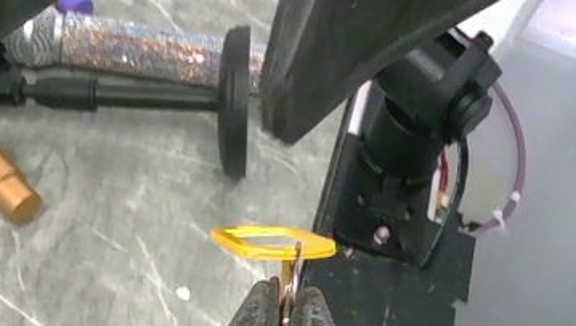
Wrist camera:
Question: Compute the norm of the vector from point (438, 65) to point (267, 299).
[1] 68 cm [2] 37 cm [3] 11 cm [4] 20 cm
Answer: [2] 37 cm

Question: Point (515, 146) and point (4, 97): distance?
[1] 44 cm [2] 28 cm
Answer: [1] 44 cm

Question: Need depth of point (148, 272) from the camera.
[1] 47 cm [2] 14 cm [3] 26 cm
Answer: [1] 47 cm

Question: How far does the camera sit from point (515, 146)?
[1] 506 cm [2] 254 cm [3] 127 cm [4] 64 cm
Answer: [4] 64 cm

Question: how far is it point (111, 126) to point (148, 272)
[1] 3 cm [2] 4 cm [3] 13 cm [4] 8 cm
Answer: [3] 13 cm

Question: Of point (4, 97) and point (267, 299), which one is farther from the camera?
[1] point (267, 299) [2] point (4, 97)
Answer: [2] point (4, 97)

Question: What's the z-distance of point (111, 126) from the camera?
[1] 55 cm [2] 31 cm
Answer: [1] 55 cm

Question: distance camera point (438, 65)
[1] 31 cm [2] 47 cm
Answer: [2] 47 cm

